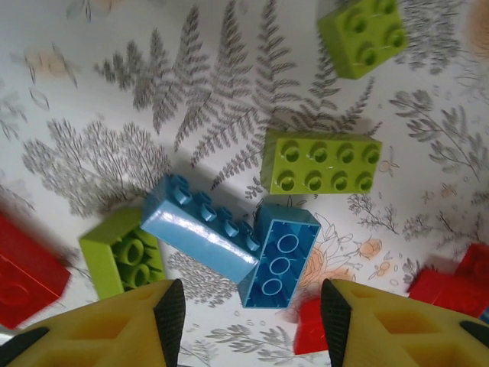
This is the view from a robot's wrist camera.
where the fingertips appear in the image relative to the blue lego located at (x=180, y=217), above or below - below
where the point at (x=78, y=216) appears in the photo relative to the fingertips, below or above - above
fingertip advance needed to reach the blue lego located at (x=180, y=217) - 5 cm
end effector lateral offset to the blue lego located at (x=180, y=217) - 3 cm left
